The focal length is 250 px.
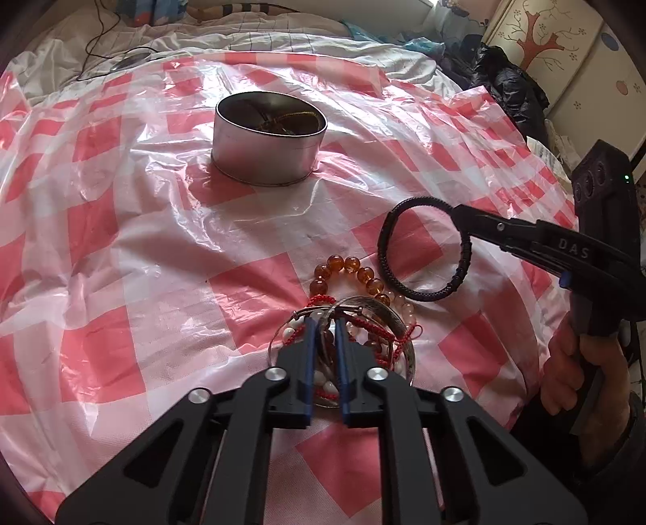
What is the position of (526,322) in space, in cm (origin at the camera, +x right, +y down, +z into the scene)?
(18.3, 5.3, 16.1)

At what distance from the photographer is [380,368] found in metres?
0.078

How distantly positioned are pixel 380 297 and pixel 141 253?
162 millimetres

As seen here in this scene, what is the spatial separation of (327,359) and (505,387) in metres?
0.153

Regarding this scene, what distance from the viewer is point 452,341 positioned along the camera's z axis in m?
0.153

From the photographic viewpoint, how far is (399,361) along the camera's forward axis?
131 mm

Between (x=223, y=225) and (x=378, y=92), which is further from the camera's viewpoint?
(x=378, y=92)

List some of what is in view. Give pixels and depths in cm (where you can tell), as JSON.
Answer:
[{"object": "painted cabinet", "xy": [565, 53]}, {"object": "round metal tin", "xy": [268, 137], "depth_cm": 15.7}, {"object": "cable", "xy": [89, 48]}, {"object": "red-and-white checked plastic sheet", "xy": [141, 263], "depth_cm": 13.0}, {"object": "silver bangle", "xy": [387, 318]}]

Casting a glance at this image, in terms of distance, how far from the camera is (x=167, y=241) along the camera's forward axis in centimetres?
13.9

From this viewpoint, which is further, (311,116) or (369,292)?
(311,116)

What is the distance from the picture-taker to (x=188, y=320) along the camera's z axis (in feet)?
0.401

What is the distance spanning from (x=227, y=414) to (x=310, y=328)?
5.6 centimetres

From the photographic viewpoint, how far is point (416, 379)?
13.2 centimetres

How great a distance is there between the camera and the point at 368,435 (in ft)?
0.350

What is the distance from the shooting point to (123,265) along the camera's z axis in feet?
0.410

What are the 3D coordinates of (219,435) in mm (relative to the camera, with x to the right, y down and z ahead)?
(-32, 54, 60)

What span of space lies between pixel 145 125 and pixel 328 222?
8.28 inches

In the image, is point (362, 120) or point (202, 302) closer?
point (202, 302)
